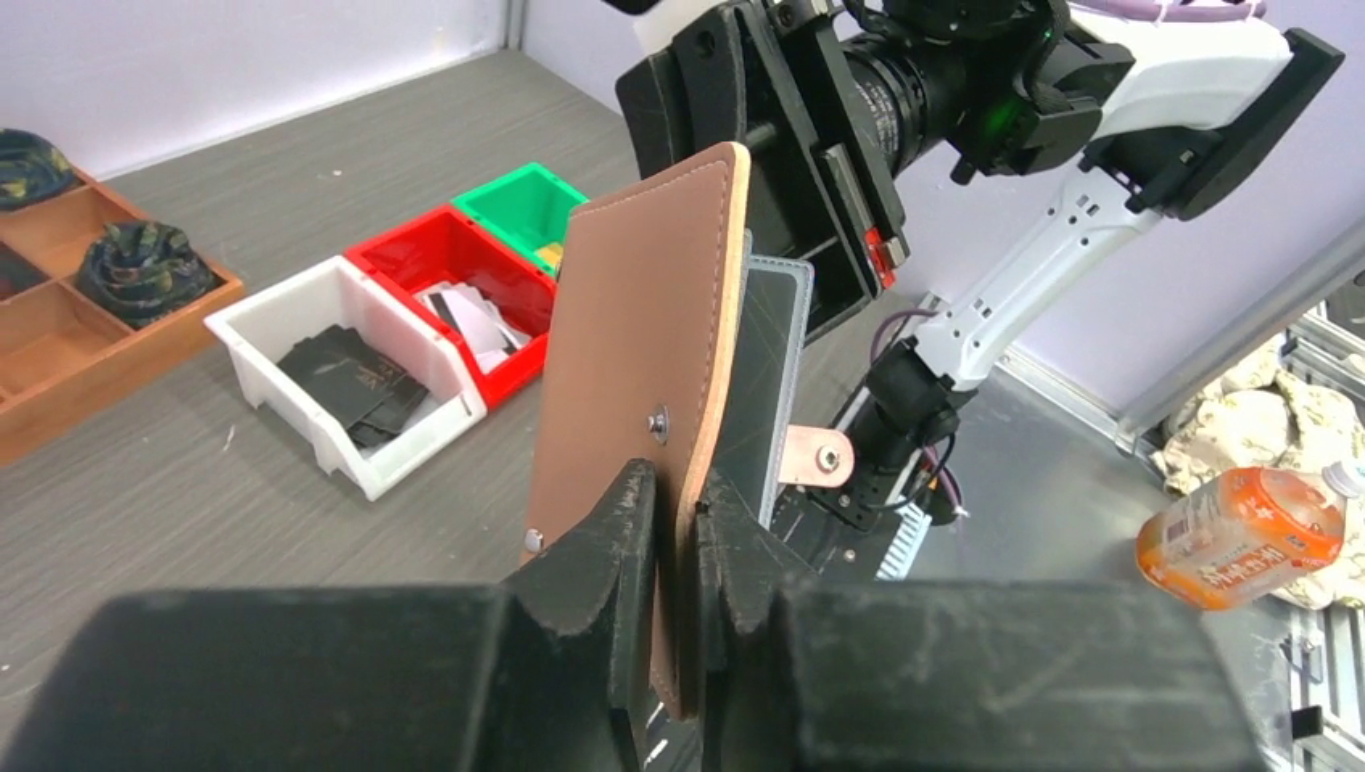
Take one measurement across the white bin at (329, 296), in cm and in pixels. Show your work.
Actual span ≈ 18.8 cm
Edge pixels: (260, 293), (436, 451)
Apparent span = √((436 − 260)² + (451 − 293)²) = 237 px
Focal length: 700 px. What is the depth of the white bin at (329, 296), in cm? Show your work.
Distance from the camera = focal length × actual span ÷ apparent span = 700 × 18.8 ÷ 237 = 55.5 cm
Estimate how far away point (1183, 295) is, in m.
0.754
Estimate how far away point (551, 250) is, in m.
0.776
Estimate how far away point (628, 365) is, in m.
0.151
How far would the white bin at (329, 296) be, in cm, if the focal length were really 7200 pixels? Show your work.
Distance from the camera = focal length × actual span ÷ apparent span = 7200 × 18.8 ÷ 237 = 571.1 cm
